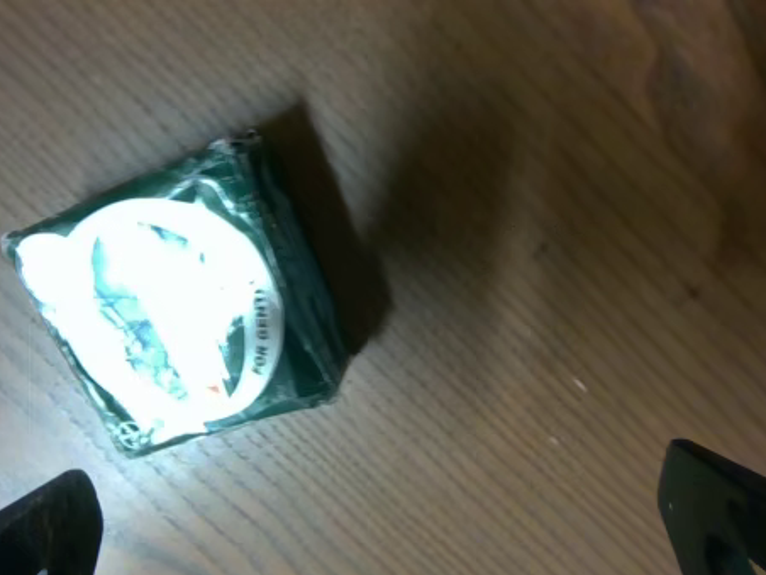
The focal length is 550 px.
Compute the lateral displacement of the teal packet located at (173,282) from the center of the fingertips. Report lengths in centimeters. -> left: 4.0
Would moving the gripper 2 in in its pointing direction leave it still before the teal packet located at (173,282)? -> No.
